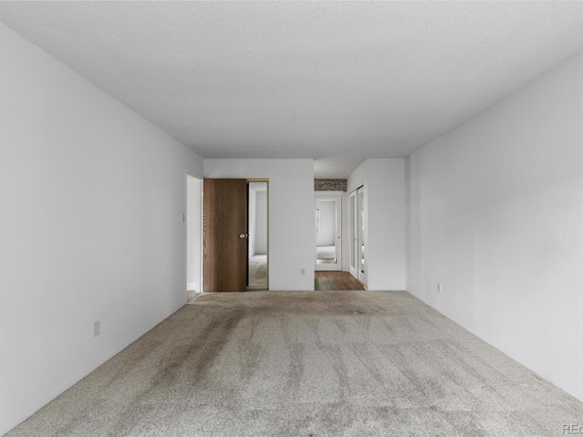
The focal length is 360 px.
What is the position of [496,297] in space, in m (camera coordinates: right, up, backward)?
(2.00, -0.77, -3.45)

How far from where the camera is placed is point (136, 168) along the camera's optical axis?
3810 mm

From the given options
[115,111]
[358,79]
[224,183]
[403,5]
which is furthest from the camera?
[224,183]

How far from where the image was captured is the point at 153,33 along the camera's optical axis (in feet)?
7.16

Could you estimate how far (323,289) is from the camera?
6.68m

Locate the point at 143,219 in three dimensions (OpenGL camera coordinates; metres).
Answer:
(-1.62, -0.01, -3.98)

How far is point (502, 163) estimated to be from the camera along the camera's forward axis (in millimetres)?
3330

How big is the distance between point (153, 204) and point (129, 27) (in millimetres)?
2421

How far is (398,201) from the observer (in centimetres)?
646

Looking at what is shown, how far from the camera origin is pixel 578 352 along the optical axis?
2.43m

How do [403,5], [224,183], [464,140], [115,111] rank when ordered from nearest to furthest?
[403,5]
[115,111]
[464,140]
[224,183]

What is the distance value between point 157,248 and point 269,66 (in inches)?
106

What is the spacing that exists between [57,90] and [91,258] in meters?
1.30

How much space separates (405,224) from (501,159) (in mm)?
3140

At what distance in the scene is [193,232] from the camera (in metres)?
6.59

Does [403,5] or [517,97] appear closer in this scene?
[403,5]

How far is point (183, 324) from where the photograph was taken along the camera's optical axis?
14.2 ft

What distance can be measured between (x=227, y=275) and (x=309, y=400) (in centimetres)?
415

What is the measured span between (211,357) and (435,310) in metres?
3.20

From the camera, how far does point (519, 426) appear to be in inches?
83.5

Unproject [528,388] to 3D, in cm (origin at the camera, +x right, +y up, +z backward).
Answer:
(174, -125, -260)

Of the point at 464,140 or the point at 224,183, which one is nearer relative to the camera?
the point at 464,140

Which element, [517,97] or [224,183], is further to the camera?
[224,183]
